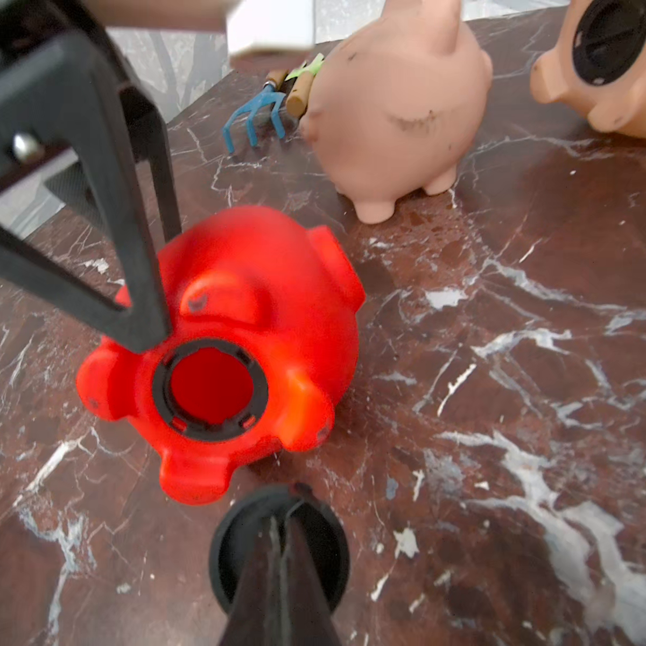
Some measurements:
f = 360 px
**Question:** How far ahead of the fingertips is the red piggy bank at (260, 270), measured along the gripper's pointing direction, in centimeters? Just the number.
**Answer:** 6.0

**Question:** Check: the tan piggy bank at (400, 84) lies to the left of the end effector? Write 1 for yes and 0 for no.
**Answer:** 0

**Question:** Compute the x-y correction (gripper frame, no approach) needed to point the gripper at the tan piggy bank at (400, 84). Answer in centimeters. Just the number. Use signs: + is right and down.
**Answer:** [6.9, -11.0]

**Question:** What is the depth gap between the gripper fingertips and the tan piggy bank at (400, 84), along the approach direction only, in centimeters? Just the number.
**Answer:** 18.0

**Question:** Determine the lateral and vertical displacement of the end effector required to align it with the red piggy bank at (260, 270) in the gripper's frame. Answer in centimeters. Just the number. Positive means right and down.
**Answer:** [-0.6, -4.7]

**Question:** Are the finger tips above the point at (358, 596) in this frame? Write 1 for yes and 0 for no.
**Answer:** 1

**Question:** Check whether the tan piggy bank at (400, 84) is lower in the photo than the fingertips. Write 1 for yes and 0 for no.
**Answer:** 0

